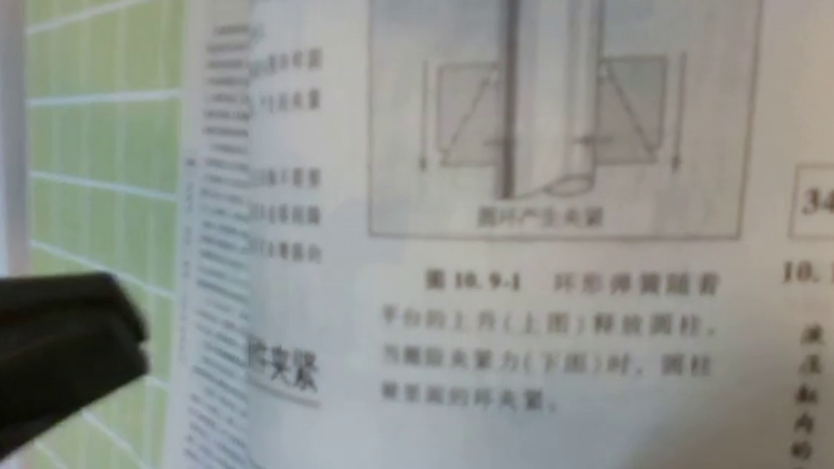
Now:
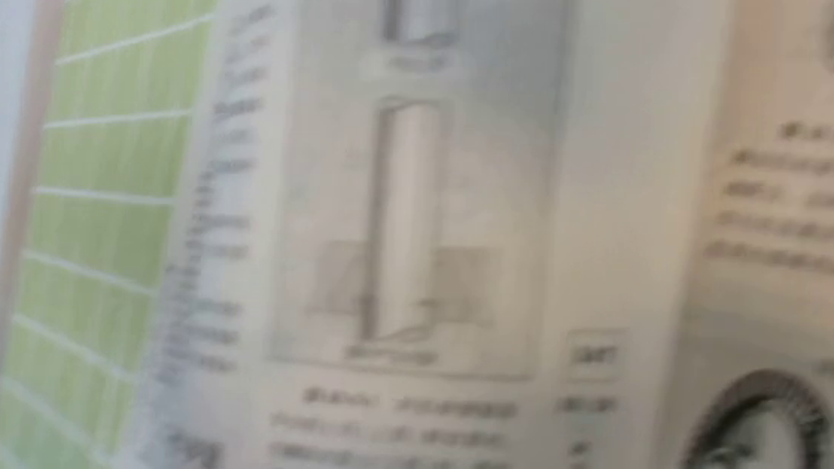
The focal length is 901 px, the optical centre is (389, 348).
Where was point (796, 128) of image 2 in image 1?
out of view
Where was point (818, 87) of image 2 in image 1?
out of view
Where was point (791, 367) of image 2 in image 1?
out of view
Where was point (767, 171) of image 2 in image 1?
out of view
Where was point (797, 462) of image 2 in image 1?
out of view
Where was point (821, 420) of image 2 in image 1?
out of view
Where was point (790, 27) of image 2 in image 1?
out of view
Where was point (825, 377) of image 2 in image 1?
out of view
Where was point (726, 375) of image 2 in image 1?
out of view
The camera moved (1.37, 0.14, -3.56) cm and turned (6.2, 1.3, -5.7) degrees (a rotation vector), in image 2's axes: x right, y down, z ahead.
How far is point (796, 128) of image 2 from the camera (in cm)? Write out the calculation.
Match in image 1: out of view, so can't triangulate
Depth ≈ 18.6 cm
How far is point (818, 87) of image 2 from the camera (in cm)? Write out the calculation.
Match in image 1: out of view, so can't triangulate
Depth ≈ 18.2 cm
